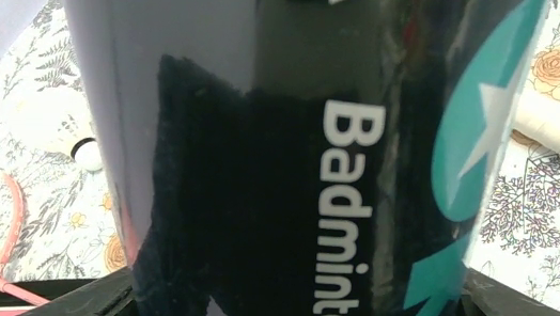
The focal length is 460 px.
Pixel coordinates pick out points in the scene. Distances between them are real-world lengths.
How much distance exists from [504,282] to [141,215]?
248mm

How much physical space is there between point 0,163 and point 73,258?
17.8cm

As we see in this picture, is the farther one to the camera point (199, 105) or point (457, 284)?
point (457, 284)

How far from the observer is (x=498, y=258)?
261mm

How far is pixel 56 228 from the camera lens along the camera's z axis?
1.405ft

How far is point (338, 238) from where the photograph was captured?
6.1 centimetres

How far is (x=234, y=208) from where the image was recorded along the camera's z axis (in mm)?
60

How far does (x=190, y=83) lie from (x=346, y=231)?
0.090ft

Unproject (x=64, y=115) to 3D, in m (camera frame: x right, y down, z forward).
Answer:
(-0.225, -0.044, 0.500)

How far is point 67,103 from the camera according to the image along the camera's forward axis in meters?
0.51

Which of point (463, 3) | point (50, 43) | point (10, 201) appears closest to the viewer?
point (463, 3)

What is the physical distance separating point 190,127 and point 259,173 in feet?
0.03

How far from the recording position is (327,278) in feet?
0.21

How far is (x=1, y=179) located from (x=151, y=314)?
491 millimetres

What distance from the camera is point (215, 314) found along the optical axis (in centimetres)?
7.0

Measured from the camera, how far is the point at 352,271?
0.210 feet

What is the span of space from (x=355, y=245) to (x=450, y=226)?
0.02 m

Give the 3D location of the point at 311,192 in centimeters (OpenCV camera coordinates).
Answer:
(0.4, 0.4, 5.8)

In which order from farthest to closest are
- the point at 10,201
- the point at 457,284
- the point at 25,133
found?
the point at 25,133 > the point at 10,201 > the point at 457,284

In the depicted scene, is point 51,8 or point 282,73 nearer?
point 282,73

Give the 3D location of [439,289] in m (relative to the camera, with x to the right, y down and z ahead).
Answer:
(0.027, 0.022, 0.073)

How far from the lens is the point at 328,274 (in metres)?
0.06

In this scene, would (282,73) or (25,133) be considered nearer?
(282,73)
